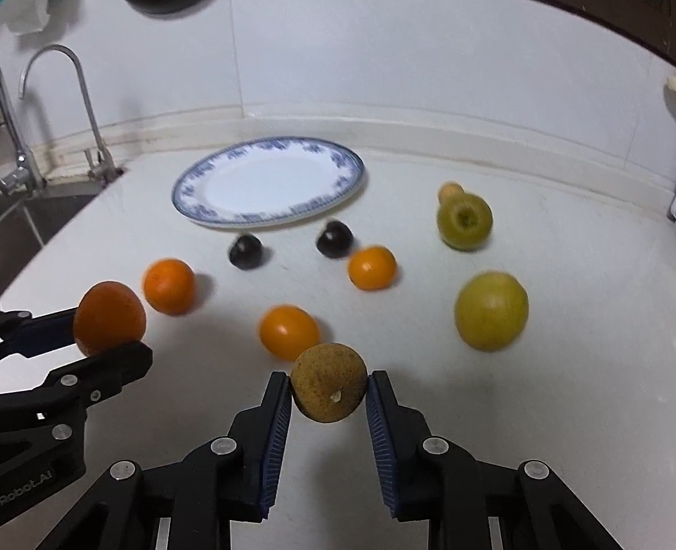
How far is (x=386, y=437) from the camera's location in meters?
0.080

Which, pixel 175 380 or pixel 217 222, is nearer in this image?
pixel 175 380

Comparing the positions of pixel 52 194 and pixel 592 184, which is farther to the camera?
pixel 52 194

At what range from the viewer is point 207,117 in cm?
45.5

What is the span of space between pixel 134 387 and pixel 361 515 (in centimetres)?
15.7

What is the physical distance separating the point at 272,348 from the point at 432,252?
0.158m

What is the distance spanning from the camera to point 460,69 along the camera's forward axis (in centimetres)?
35.3

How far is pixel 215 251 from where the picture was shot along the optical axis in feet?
0.928

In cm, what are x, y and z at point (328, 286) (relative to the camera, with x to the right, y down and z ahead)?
(-0.7, 0.9, 25.0)

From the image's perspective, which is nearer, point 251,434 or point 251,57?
point 251,434

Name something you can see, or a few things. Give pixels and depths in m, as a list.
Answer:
- white countertop (572, 434): 0.154 m
- white wall (434, 56): 0.349 m

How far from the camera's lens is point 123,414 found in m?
0.168

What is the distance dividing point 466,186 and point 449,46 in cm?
18.1

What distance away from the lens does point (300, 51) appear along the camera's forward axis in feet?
1.229

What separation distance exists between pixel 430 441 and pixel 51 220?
2.408ft

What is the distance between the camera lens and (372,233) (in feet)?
0.979

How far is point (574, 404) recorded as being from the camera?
169 mm

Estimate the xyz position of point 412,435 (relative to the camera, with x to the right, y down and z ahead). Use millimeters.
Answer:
(19, 41, 80)
